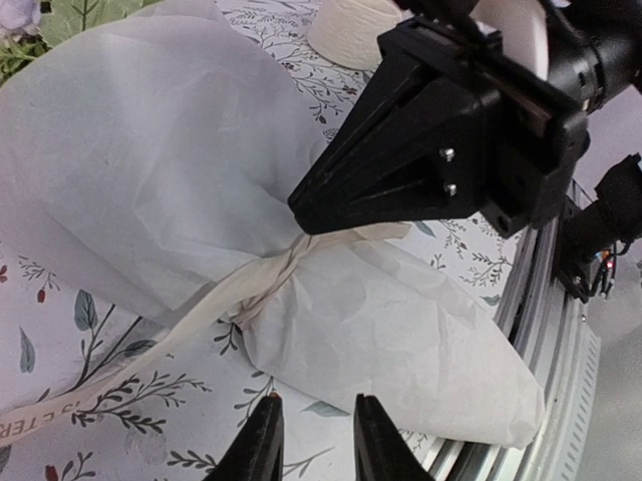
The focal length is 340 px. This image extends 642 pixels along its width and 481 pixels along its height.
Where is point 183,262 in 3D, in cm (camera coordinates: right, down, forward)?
(-5.7, 1.1, 13.8)

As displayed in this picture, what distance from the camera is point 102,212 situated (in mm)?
121

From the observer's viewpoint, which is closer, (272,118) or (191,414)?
(191,414)

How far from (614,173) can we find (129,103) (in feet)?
1.533

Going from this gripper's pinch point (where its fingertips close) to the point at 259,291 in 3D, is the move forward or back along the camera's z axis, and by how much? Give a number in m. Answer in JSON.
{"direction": "forward", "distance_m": 0.069}

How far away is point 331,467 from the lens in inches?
6.34

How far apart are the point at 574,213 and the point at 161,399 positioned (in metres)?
0.556

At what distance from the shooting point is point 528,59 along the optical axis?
93 mm

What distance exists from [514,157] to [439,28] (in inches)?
2.51

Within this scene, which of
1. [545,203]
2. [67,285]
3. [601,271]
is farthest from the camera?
[601,271]

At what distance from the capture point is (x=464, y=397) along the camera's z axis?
17.5 cm

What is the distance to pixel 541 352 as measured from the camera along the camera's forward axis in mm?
261

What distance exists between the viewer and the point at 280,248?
0.166 meters

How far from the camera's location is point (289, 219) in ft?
0.582

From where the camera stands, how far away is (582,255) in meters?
0.354

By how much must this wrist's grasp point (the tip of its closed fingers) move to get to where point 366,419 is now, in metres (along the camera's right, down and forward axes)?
(0.012, -0.006, -0.017)

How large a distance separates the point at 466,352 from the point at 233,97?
0.627ft

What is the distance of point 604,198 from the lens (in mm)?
315

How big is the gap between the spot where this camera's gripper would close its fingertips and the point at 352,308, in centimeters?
7.8

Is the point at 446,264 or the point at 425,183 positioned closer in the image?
the point at 425,183

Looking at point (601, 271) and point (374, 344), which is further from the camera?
point (601, 271)

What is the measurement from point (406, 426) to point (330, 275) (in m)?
0.102

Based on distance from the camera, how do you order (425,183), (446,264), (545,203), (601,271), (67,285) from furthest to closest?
(601,271), (446,264), (67,285), (425,183), (545,203)

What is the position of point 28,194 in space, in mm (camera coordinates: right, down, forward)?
(-129, -18, 114)

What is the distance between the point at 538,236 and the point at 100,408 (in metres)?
0.451

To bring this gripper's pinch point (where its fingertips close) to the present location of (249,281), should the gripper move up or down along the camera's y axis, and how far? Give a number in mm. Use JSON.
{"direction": "up", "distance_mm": 31}

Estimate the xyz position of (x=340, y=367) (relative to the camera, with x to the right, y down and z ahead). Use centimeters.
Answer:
(1.2, 6.7, 16.7)
